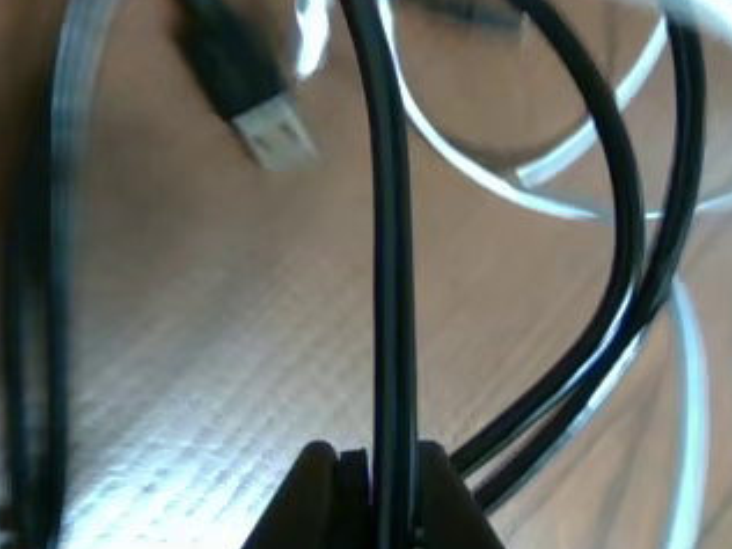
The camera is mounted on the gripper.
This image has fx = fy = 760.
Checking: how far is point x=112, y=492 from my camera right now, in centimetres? about 14.9cm
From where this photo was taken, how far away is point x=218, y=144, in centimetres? about 15.7cm
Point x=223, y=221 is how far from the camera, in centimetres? about 15.8cm
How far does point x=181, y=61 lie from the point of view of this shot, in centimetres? about 15.1cm
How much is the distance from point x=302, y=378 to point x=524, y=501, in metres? about 0.080m
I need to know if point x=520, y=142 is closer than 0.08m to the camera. no
